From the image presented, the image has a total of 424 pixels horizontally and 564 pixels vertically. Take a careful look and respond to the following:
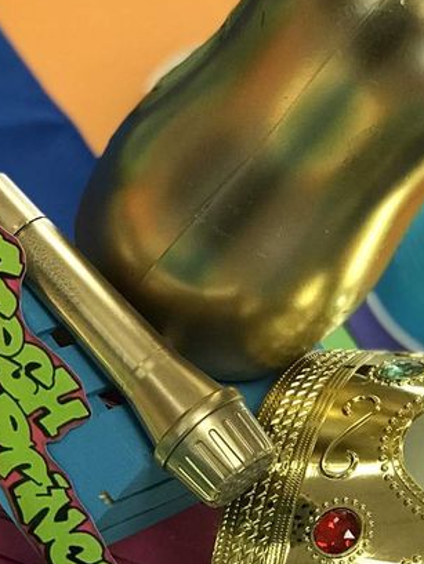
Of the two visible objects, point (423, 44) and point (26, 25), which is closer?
point (423, 44)

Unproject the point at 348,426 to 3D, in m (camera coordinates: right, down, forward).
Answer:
(0.05, 0.05, 0.48)

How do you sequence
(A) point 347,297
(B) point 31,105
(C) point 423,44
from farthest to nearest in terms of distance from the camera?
(B) point 31,105
(A) point 347,297
(C) point 423,44

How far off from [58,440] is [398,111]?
0.16m

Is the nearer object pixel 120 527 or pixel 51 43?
pixel 120 527

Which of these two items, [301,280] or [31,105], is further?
[31,105]

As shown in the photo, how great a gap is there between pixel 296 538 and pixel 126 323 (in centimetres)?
10

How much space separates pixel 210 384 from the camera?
467 millimetres

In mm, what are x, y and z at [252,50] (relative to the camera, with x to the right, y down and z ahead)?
(14, -77, 467)

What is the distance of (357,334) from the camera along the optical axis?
715 millimetres

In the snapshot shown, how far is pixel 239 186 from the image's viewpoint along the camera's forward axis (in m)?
0.47

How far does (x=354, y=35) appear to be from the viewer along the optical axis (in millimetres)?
439

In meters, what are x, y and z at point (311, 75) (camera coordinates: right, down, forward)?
(0.03, -0.07, 0.45)

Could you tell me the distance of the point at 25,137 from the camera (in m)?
0.73

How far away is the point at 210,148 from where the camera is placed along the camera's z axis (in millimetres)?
478

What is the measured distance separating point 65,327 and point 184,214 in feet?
0.20

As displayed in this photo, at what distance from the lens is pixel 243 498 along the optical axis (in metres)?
0.47

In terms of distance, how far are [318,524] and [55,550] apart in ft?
0.30

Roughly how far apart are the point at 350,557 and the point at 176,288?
0.38 feet

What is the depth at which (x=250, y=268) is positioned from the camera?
487 mm

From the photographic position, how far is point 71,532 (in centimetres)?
47

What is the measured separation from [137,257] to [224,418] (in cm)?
8

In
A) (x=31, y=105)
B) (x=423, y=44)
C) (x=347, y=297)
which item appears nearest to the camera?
(x=423, y=44)
